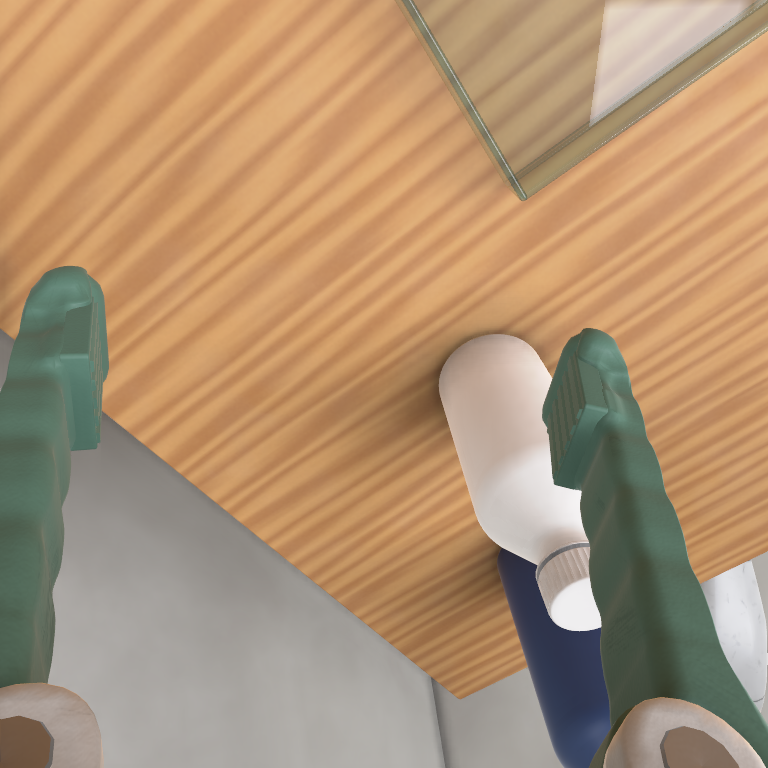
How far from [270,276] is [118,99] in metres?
0.114

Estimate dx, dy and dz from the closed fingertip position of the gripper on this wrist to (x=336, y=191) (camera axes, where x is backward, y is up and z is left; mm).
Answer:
(-155, 94, 13)

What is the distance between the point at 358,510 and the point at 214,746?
2.499 feet

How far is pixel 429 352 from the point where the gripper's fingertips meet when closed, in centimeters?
21.7

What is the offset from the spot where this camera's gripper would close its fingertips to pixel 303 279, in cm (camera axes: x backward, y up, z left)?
(-18.0, 5.0, 3.4)

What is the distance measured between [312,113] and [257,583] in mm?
1175

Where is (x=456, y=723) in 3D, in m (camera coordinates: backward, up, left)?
(-1.609, -0.888, -0.190)

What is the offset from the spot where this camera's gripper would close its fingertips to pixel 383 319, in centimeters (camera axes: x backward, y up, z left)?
(-19.8, 2.9, -1.2)

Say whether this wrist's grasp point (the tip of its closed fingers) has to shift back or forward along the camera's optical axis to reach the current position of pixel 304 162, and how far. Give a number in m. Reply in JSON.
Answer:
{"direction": "forward", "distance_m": 0.146}

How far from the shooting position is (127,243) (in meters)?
0.337

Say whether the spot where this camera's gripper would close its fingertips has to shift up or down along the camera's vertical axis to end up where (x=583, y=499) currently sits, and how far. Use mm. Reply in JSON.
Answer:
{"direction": "down", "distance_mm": 37}

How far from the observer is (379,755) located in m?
1.341

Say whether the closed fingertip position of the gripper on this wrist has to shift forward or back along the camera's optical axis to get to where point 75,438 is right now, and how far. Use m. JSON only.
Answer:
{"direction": "back", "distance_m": 0.039}

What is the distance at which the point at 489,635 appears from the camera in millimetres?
546

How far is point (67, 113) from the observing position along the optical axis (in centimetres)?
30.1

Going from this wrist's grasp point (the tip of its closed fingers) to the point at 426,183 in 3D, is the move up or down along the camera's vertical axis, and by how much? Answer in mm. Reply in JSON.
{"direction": "up", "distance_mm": 99}

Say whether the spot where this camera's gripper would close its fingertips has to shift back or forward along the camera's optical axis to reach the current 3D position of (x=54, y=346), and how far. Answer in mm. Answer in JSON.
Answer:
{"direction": "back", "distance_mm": 47}

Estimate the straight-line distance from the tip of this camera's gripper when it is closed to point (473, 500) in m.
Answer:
0.157

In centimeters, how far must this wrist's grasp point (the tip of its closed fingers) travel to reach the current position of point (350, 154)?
18.3

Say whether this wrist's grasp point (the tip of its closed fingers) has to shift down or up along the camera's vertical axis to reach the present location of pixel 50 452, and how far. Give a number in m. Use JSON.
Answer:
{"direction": "down", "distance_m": 0.022}
